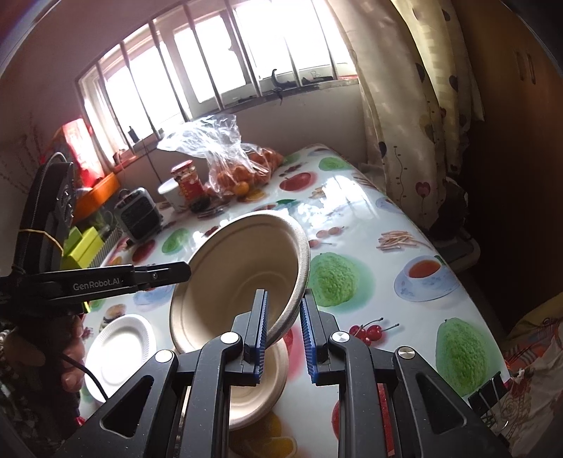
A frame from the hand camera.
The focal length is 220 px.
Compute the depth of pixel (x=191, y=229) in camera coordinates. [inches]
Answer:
19.6 in
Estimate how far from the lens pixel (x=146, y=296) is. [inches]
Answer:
14.1 in
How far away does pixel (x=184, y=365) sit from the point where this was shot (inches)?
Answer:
2.6 in
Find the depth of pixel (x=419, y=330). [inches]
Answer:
7.2 in
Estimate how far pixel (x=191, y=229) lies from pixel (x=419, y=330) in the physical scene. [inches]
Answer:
19.6 in
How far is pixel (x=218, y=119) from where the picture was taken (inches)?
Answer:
21.1 in
